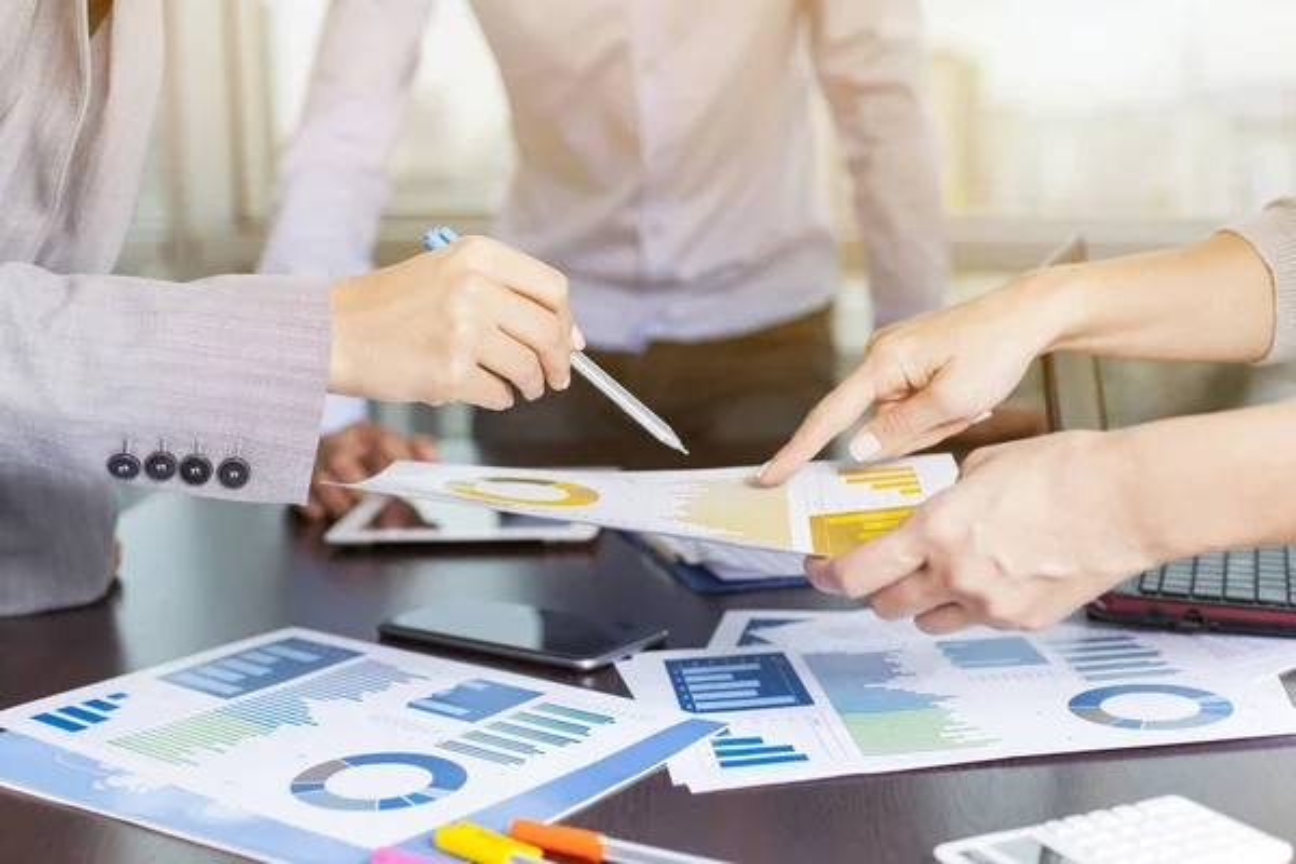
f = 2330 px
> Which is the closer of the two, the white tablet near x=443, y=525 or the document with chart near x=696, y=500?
It's the document with chart.
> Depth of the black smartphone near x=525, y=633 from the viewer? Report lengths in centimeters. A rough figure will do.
114 centimeters, roughly.
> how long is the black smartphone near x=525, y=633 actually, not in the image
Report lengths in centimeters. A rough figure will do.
14 centimeters, roughly.
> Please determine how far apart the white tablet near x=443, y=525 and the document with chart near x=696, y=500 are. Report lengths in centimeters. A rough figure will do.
Best guess: 32 centimeters.
